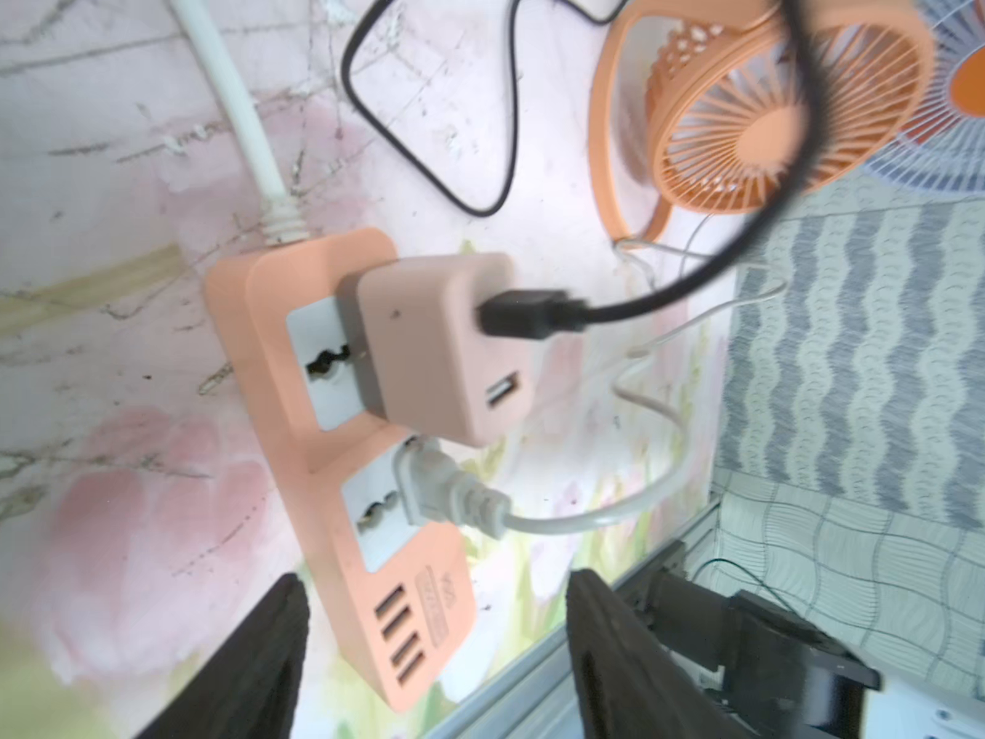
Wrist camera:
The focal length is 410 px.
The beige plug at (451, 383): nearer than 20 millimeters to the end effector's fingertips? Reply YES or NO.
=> NO
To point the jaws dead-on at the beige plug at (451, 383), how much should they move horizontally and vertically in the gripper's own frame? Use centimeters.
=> right 0.3, then up 4.2
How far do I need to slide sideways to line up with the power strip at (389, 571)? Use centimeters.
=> left 1.6
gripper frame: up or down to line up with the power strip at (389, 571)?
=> down
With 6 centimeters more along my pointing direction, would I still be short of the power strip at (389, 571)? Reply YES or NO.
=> NO
